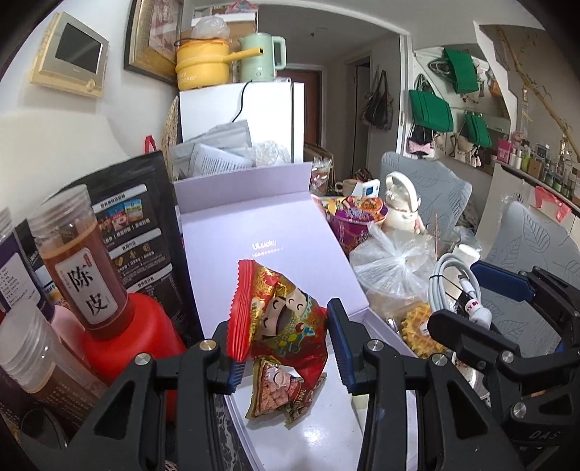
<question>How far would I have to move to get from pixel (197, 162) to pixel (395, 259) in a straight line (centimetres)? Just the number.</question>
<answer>42.3</answer>
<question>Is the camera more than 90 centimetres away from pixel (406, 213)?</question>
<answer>no</answer>
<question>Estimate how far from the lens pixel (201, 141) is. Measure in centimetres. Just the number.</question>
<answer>42.1</answer>
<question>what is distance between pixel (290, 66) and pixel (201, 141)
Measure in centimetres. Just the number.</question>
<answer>350.4</answer>
